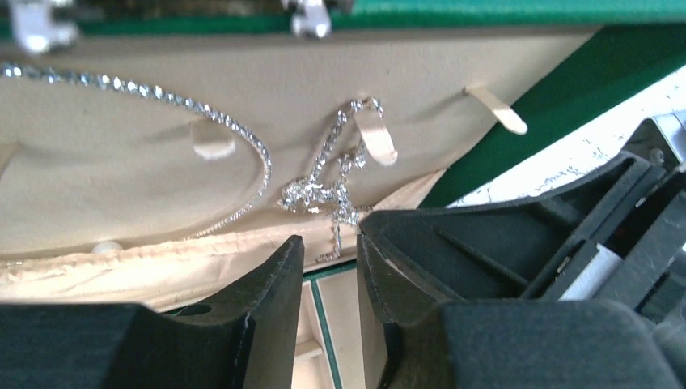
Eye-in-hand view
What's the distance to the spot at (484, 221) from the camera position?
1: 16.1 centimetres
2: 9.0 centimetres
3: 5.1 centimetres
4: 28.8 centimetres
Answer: 1
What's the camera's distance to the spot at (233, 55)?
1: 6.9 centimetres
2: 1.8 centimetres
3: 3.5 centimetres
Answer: 1
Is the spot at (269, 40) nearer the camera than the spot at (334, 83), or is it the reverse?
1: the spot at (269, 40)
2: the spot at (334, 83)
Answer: 1
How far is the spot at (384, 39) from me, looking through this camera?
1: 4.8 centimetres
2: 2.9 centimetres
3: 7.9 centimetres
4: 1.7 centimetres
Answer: 3
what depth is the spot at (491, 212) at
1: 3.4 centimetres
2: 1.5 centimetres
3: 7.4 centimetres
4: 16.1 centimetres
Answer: 4
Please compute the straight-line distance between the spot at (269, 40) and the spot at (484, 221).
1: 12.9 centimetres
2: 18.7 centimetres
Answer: 1
